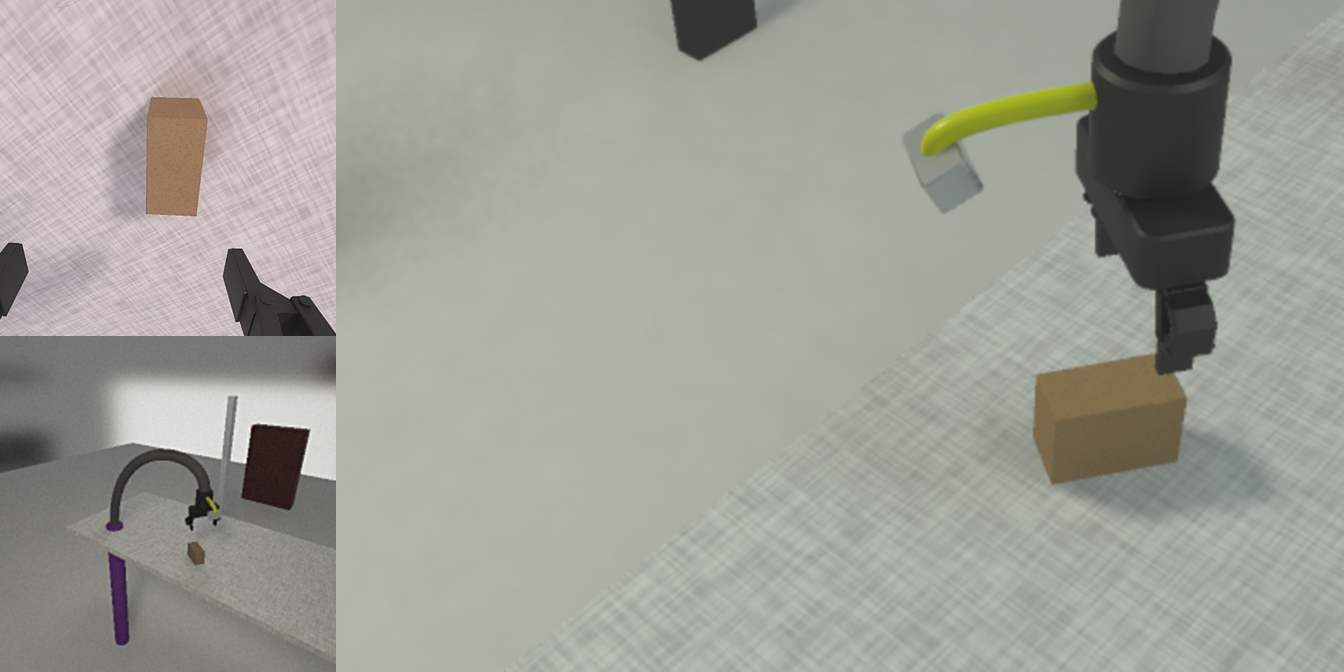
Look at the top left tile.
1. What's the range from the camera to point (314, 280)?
36 centimetres.
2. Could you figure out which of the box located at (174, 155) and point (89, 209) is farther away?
Point (89, 209).
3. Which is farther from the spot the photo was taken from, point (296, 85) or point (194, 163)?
Point (296, 85).
